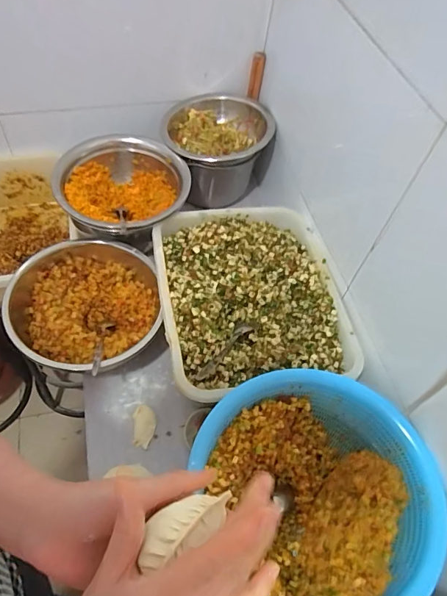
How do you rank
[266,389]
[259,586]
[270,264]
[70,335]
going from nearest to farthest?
[259,586]
[266,389]
[70,335]
[270,264]

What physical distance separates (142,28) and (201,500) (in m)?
0.93

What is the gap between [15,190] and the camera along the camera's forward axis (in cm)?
105.2

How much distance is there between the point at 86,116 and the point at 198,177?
31.6 centimetres

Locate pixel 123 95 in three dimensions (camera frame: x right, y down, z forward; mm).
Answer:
(-233, -461, 975)

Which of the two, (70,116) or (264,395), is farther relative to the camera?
(70,116)

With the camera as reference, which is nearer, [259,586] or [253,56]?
[259,586]

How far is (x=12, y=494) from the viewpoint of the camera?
0.924ft

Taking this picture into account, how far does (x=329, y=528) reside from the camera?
51.5 cm

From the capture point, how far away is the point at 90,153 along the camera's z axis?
33.59 inches

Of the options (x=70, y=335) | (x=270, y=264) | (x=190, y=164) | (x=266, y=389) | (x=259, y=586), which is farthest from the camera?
(x=190, y=164)

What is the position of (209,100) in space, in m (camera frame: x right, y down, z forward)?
(-0.036, -0.456, 1.000)

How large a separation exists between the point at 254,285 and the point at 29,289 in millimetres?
418

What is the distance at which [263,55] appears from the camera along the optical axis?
3.087ft

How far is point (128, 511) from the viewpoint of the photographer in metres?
0.26

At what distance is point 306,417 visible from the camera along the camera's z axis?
636mm

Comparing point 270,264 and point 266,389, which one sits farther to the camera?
point 270,264

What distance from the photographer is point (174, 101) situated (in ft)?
3.27

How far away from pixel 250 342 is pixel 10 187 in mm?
761

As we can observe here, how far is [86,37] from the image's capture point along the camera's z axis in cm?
87.5

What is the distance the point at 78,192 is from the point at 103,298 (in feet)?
0.72

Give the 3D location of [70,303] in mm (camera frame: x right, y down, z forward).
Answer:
(-284, 12, 752)

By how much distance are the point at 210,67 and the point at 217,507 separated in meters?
0.94
